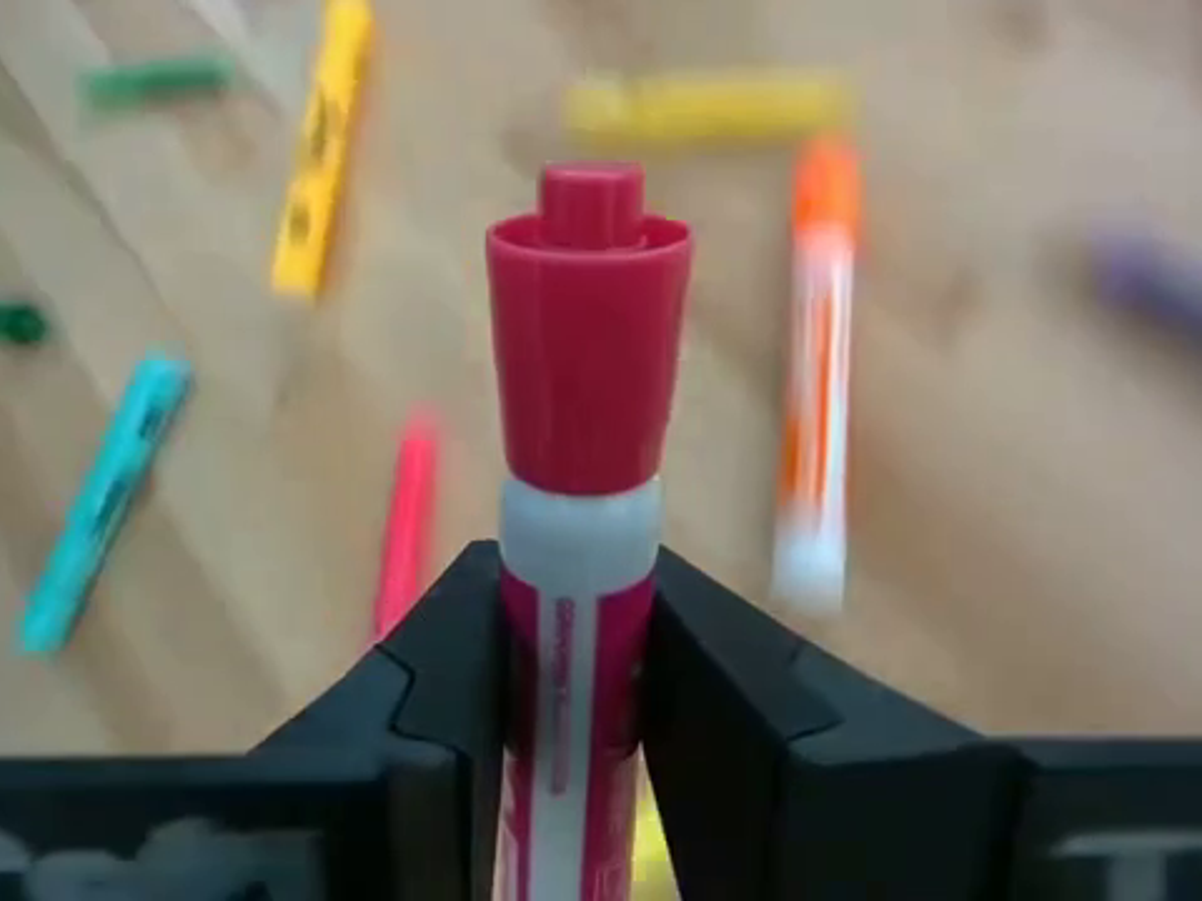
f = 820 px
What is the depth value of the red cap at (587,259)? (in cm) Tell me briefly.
The red cap at (587,259) sits 6.7cm from the camera.

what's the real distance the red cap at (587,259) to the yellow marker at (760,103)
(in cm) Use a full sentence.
The direct distance between the red cap at (587,259) and the yellow marker at (760,103) works out to 21.7cm.

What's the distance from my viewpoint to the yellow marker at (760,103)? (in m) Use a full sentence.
Along the camera's viewing axis, the yellow marker at (760,103) is 0.251m out.

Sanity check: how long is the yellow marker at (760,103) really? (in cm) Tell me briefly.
Physically, the yellow marker at (760,103) is about 9.1cm in length.

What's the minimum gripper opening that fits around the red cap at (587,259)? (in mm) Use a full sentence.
From the image, the width of the red cap at (587,259) is estimated at 17mm.

